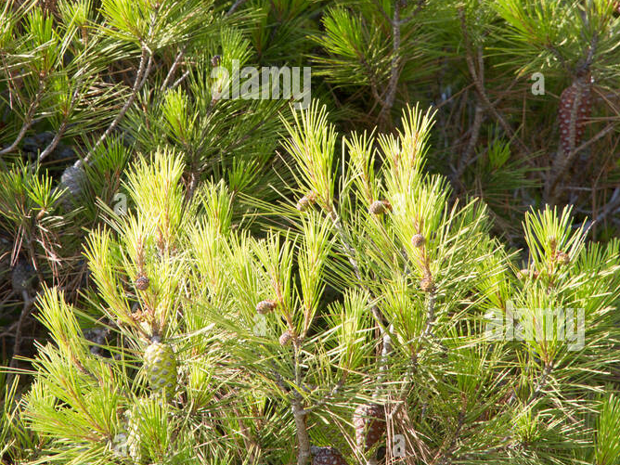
Input: The pine cone at (574, 113) is less than 800 millimetres from camera, true? (Y/N)
Output: N
Input: Could you estimate how far the point at (200, 333) is from the camera? Reply in plain English.
Output: Relative to the camera, the point at (200, 333) sits at a depth of 1024 millimetres.
Input: Please report the distance between the lens and the point at (545, 327). Reply in plain English.
Output: The point at (545, 327) sits 1008 millimetres from the camera.
Input: Is the point at (360, 23) farther from the camera than the point at (409, 417), or is it the other way around? Reply in plain English.
Output: Depth comparison of the point at (360, 23) and the point at (409, 417): the farther is the point at (360, 23).
Input: what's the real distance the point at (200, 333) to the pine cone at (574, 113)
Reply in plain English.
Output: Measured point to point, the point at (200, 333) and the pine cone at (574, 113) are 504 millimetres apart.
